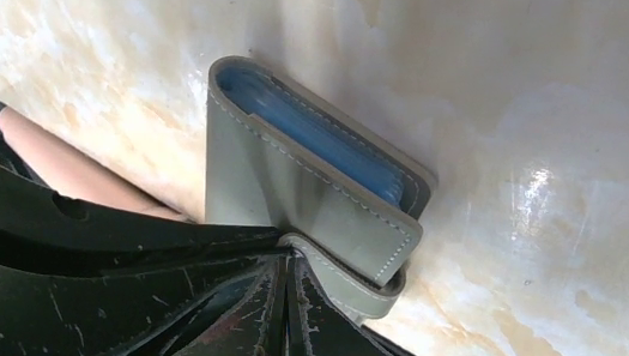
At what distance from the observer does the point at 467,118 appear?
0.401 feet

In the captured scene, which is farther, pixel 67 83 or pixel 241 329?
pixel 67 83

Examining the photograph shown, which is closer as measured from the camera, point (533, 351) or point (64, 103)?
point (533, 351)

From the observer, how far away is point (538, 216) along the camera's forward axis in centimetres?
12.6

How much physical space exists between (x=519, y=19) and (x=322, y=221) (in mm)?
79

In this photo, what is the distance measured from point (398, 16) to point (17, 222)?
89 mm

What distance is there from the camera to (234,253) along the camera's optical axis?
0.150 m

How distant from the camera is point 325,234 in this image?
0.521ft

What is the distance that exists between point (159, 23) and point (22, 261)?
109 millimetres

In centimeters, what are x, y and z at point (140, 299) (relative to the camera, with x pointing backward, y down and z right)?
(-11.1, 2.6, -3.8)

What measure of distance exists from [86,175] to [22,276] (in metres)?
0.235

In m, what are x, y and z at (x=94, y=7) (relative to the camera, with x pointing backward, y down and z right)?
(-0.200, -0.066, -0.086)

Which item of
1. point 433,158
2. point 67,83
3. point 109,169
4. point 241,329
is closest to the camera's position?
point 241,329

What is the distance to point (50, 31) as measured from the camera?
238 mm

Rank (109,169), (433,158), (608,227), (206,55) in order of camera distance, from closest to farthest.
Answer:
(608,227) → (433,158) → (206,55) → (109,169)

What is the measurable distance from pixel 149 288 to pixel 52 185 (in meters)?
0.240

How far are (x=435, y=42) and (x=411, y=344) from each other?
12.6 cm

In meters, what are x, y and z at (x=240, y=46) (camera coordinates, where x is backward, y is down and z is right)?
(-0.159, -0.040, -0.023)

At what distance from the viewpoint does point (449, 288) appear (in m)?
0.163

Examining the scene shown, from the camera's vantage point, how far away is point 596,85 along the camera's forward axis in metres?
0.100

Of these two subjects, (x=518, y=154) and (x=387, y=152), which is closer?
(x=518, y=154)

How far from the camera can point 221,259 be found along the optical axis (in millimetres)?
145

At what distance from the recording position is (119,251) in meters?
0.115
